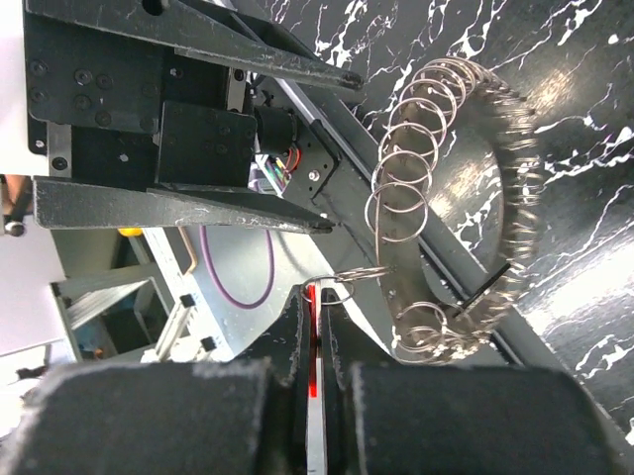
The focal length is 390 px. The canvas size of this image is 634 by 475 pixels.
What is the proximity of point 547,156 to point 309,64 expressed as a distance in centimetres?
26.9

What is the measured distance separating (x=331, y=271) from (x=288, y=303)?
1.321 feet

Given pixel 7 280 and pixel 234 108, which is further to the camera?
pixel 7 280

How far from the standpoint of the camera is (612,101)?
288 mm

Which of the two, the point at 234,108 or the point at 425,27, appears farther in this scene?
the point at 425,27

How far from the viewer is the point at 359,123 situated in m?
0.46

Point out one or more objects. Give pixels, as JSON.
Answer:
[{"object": "small wire ring", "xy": [349, 278]}]

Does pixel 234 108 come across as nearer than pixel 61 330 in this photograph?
Yes

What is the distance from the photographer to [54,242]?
96.12 inches

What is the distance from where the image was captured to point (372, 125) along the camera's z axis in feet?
1.46

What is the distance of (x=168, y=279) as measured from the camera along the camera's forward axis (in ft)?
2.92

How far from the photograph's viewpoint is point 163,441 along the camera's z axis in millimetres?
30

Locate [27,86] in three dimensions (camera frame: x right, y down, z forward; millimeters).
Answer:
(-110, -58, 144)

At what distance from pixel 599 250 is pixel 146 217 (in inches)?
13.05

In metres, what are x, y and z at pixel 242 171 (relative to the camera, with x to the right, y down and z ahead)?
(-0.042, -0.037, 0.206)

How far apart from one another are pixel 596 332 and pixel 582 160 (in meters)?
0.14

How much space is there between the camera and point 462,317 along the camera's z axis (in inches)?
6.52

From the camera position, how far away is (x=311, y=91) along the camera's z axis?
0.51 meters
